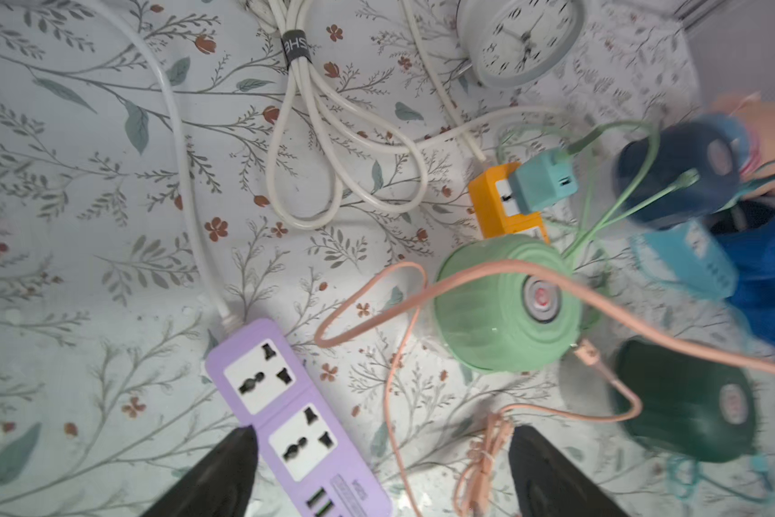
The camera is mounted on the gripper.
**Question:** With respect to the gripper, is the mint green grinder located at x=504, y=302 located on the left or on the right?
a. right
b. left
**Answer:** a. right

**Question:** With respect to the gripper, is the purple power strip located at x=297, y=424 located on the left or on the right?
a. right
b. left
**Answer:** b. left

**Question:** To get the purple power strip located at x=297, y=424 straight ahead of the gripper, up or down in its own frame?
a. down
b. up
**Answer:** a. down

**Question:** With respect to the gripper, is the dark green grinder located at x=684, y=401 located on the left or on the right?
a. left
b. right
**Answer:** b. right

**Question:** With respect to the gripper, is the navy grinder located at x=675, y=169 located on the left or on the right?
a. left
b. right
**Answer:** b. right

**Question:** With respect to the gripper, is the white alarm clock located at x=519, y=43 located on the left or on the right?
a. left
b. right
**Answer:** b. right

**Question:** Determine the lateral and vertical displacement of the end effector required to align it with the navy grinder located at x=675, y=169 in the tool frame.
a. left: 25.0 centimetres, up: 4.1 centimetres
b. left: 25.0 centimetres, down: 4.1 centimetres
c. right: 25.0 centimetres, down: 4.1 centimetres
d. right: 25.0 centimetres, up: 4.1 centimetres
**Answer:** d. right: 25.0 centimetres, up: 4.1 centimetres

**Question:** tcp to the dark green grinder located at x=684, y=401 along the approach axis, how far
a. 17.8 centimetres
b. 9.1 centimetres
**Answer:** b. 9.1 centimetres

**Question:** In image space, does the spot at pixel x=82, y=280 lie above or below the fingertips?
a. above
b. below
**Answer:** a. above

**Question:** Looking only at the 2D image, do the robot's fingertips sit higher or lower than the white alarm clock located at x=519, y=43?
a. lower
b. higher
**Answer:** a. lower

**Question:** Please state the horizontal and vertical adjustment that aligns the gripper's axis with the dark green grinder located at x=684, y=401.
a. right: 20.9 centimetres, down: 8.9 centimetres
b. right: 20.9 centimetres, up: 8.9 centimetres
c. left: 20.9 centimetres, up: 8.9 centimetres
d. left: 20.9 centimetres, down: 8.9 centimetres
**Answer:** a. right: 20.9 centimetres, down: 8.9 centimetres

